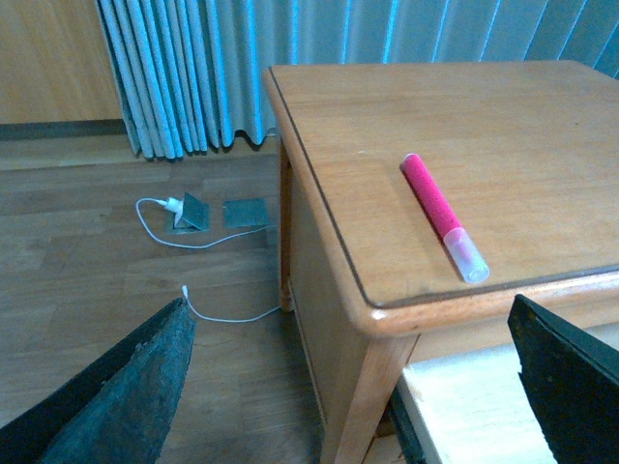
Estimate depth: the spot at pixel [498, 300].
0.245 metres

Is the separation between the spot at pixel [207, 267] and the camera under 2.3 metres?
yes

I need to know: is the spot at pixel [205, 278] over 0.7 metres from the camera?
yes

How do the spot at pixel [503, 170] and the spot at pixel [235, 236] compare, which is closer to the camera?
the spot at pixel [503, 170]

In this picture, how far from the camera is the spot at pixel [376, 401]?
0.344 metres

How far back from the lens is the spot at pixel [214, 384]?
0.737 metres

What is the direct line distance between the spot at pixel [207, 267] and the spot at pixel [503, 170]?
0.756 metres

